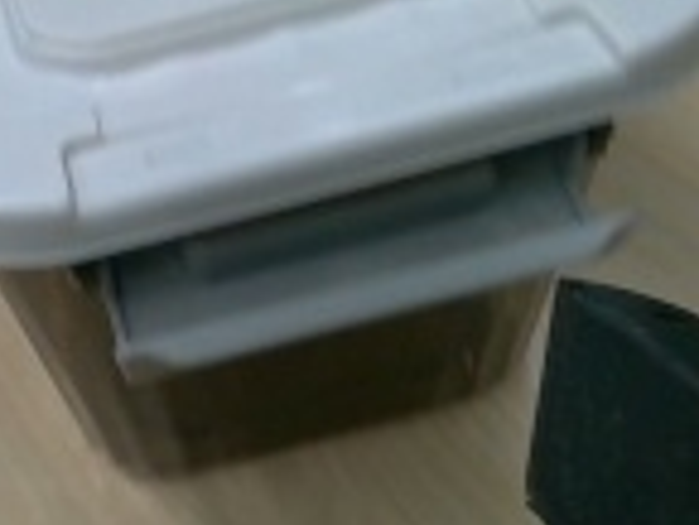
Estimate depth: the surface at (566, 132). Looks like 20.0 cm.
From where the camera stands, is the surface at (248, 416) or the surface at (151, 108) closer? Should be the surface at (151, 108).
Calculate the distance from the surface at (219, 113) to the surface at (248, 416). About 10.7 cm.
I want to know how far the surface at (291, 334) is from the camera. Around 17.6 cm.
